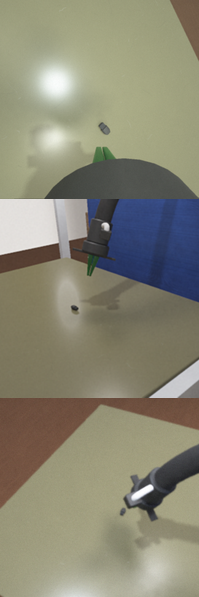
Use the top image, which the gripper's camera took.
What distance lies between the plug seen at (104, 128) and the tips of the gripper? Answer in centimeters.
11.8 centimeters
